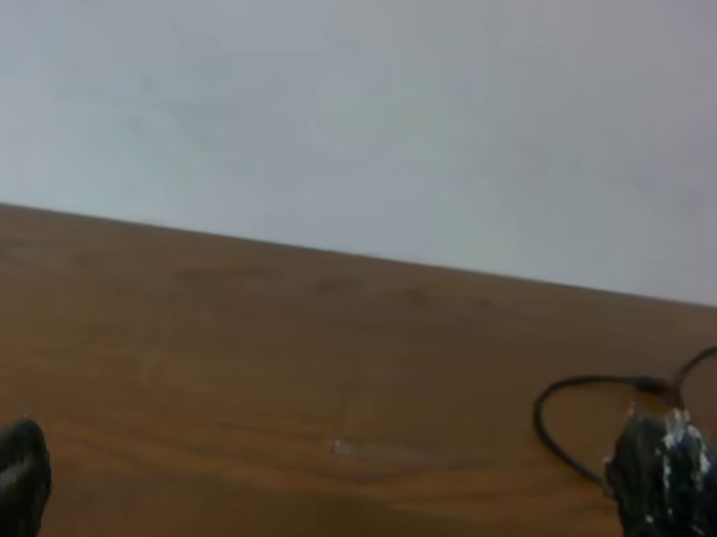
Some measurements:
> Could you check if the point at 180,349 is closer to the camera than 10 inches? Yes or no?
no
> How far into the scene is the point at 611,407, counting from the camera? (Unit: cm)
45.2 centimetres
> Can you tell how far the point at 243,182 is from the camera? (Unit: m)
0.606 metres
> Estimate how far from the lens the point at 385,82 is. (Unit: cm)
56.5 centimetres
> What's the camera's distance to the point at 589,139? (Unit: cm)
59.0 centimetres
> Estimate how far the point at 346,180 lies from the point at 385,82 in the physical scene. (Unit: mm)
109 millimetres
